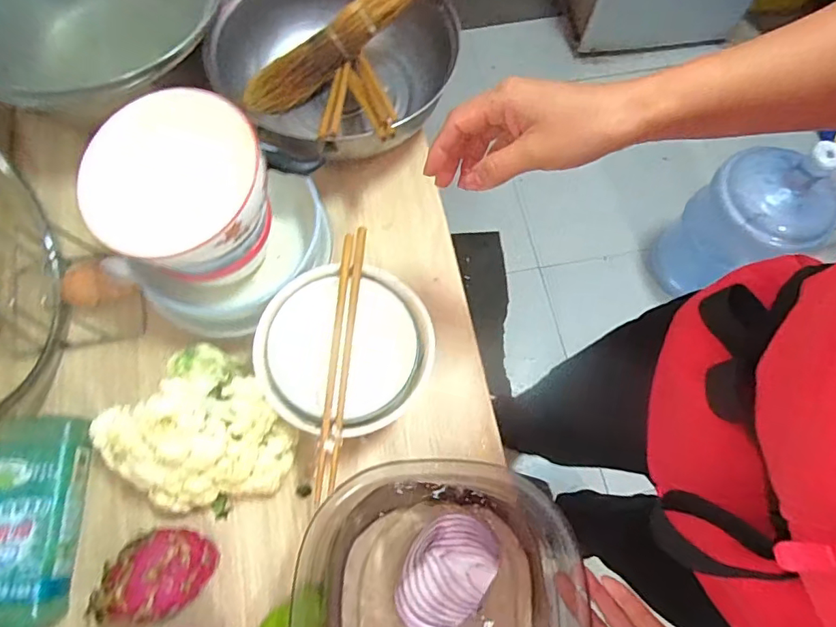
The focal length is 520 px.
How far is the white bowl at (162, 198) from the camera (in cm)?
43.9
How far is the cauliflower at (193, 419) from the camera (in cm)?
43.1
